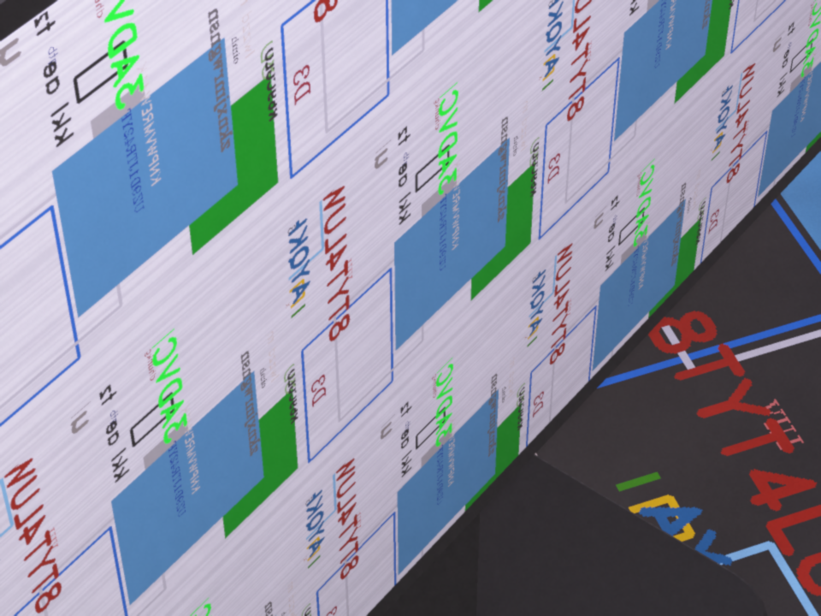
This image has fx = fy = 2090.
3D dist the surface at [231, 17] to the surface at [363, 49]: 5.9 centimetres
the surface at [363, 49] depth estimate: 50.2 centimetres
depth to the surface at [287, 169]: 49.9 centimetres
closest between the surface at [231, 17] and the surface at [616, 297]: the surface at [231, 17]
